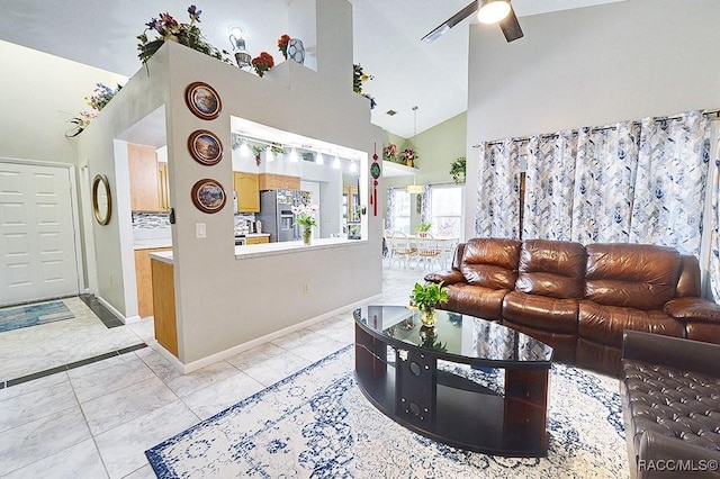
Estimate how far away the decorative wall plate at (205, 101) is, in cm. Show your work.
Endpoints: (203, 82), (203, 120)
Actual span: about 29.9 cm
Span in pixels = 120 - 82 = 38 px
Focal length: about 300 px
Depth = focal length * actual span / span in pixels = 300 * 29.9 / 38 = 236.1 cm
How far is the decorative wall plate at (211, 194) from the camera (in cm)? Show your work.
Endpoints: (191, 196), (227, 196)
Actual span: about 29.2 cm
Span in pixels = 227 - 191 = 36 px
Depth = focal length * actual span / span in pixels = 300 * 29.2 / 36 = 243.3 cm
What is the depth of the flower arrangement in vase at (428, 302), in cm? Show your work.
Endpoints: (428, 282), (428, 327)
Actual span: about 30.4 cm
Span in pixels = 327 - 282 = 45 px
Depth = focal length * actual span / span in pixels = 300 * 30.4 / 45 = 202.7 cm
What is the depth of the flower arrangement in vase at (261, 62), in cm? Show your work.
Endpoints: (254, 70), (272, 55)
Actual span: about 22.8 cm
Span in pixels = sqrt((272 - 254)^2 + (70 - 55)^2) = 23 px
Depth = focal length * actual span / span in pixels = 300 * 22.8 / 23 = 297.4 cm
